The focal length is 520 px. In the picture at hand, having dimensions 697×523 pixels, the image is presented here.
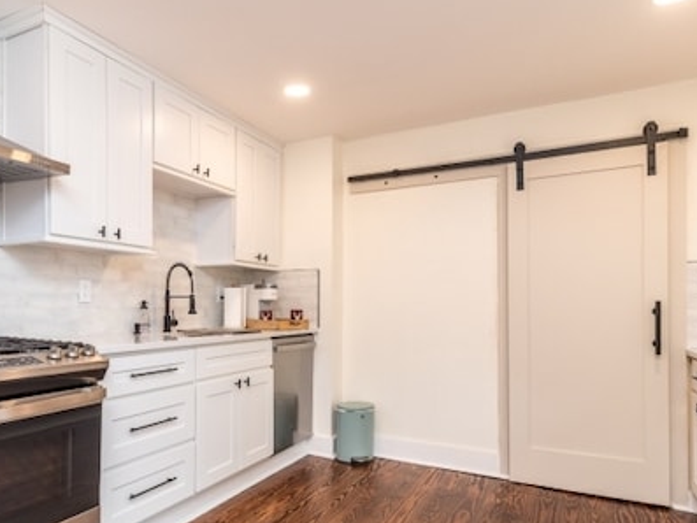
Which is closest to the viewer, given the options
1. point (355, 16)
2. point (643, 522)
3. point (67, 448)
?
point (67, 448)

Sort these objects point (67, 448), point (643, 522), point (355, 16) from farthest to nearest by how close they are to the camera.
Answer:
point (643, 522), point (355, 16), point (67, 448)

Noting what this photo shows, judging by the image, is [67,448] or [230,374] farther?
[230,374]

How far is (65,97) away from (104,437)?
4.81ft

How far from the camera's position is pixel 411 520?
2653 millimetres

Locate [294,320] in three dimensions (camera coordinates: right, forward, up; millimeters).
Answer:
(-404, 3715, -429)

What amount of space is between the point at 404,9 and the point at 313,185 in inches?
67.7

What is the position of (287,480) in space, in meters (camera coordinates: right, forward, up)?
(-0.39, 3.17, -1.38)

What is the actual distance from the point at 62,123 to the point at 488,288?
266 cm

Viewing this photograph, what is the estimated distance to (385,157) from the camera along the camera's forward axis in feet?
12.8

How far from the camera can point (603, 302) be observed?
128 inches

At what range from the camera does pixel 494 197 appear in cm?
358

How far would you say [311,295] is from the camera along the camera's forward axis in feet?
12.5

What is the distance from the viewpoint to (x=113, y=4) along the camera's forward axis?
2.14 meters

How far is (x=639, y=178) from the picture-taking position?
3.23 meters

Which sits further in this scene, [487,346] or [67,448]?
[487,346]

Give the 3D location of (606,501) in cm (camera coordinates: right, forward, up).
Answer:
(145, 309, -137)

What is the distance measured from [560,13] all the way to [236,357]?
2.26 meters

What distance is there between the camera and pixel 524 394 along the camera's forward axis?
3377 mm

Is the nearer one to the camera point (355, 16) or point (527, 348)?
point (355, 16)

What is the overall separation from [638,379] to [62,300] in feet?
10.4

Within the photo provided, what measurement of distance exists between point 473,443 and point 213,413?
1.79 meters

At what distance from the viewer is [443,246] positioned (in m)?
3.68
